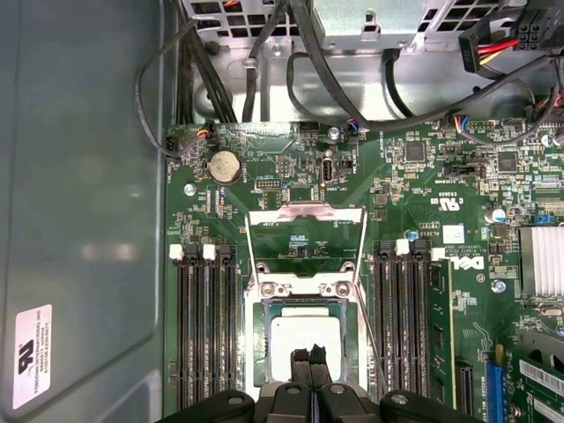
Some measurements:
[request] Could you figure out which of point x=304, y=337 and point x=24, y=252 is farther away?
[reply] Point x=304, y=337.
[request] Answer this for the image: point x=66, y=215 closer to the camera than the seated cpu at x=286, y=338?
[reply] Yes.
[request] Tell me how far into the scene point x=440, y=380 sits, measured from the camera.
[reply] 19.8 cm.
